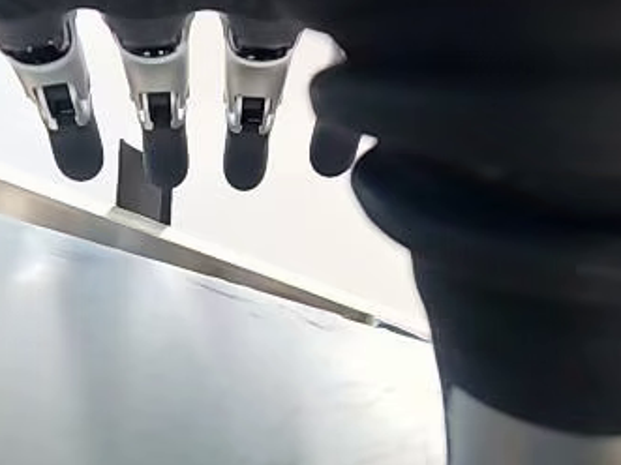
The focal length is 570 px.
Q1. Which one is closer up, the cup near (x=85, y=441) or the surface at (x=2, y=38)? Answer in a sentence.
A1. The cup near (x=85, y=441) is closest.

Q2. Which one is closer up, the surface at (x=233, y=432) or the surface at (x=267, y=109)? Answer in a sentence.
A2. The surface at (x=233, y=432) is closest.

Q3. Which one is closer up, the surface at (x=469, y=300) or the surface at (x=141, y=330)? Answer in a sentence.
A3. The surface at (x=469, y=300) is closest.

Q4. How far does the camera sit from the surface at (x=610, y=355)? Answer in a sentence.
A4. I'd estimate 6.0 centimeters.

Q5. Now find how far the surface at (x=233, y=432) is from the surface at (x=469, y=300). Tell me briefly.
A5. About 4.1 centimeters apart.

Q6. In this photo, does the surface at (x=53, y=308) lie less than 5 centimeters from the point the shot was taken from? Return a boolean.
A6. false

